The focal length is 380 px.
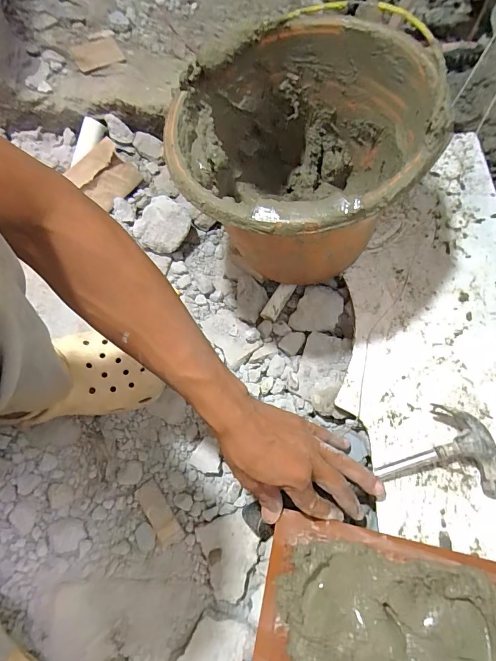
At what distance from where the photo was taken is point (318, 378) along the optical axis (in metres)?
0.480

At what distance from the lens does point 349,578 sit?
0.357 metres

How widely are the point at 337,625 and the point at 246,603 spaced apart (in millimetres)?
117

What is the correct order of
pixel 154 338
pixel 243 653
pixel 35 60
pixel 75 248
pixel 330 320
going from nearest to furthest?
pixel 75 248, pixel 154 338, pixel 243 653, pixel 330 320, pixel 35 60

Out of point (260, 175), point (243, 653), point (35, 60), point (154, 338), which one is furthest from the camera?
point (35, 60)

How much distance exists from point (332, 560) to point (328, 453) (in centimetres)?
10.3

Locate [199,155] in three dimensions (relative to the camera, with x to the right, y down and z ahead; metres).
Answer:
(-0.052, -0.188, 0.405)

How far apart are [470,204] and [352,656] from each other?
54.2 centimetres

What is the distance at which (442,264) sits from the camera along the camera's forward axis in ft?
1.624

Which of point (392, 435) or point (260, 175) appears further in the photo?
point (260, 175)

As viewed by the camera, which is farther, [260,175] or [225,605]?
[260,175]

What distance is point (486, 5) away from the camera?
59.3 centimetres

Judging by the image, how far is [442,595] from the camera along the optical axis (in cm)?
34.3

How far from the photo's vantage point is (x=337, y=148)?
529 mm

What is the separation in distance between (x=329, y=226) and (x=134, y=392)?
31.6 centimetres

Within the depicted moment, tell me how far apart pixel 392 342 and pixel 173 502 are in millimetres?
338

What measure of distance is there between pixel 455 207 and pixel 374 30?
247 millimetres

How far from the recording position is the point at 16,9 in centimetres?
66.2

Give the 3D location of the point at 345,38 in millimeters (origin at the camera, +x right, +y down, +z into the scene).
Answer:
(110, -330, 427)

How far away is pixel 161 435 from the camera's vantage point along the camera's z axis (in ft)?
1.661

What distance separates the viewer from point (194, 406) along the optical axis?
33.7 cm

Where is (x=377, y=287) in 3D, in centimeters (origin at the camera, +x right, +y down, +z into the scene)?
(17.1, -5.7, 49.8)

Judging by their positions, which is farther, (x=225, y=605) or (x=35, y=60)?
(x=35, y=60)
